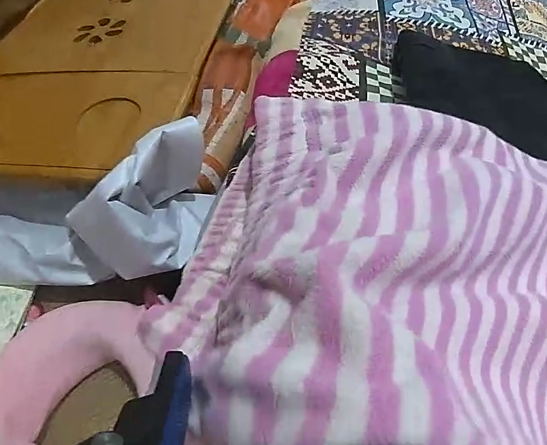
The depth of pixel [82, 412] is 308 mm.
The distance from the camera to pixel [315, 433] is 86 mm.
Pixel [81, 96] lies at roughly 403 mm from the camera.
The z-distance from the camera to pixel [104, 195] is 283 mm.
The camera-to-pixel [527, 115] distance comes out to 326 mm.
